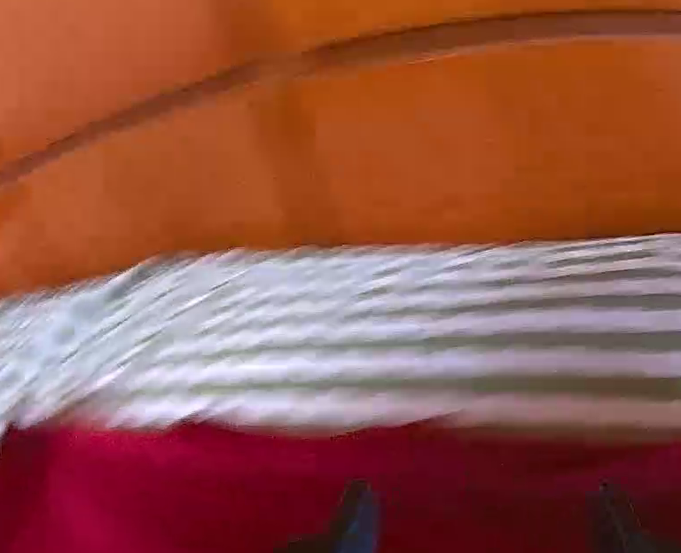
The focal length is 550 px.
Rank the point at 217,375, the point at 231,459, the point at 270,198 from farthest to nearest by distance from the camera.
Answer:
the point at 270,198 → the point at 217,375 → the point at 231,459

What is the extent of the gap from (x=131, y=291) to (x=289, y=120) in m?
0.18

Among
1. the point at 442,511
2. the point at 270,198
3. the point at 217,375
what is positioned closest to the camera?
the point at 442,511

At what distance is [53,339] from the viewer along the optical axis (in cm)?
39.4

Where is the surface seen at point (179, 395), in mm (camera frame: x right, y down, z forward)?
(-89, 60, 283)

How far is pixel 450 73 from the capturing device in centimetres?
37.6

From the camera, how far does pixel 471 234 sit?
43.7 cm

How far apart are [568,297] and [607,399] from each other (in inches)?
3.00

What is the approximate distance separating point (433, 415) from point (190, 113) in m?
0.37

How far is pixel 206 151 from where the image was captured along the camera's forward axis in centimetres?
48.8

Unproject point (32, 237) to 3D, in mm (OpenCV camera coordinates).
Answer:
(-414, -65, 648)

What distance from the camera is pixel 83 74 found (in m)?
0.49

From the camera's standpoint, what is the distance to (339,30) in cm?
38.8

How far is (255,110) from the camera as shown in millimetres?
449

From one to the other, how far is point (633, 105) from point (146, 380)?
365 millimetres

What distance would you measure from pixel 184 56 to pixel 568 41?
1.019 ft

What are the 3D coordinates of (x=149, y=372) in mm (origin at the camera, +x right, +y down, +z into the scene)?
(-116, 52, 312)

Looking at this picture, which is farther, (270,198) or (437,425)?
(270,198)

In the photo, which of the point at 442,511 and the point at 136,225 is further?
the point at 136,225

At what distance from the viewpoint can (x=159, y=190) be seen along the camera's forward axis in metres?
0.53

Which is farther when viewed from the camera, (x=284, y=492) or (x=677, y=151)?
(x=677, y=151)

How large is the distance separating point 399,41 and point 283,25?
0.311ft

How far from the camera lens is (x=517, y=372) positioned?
22.9 centimetres
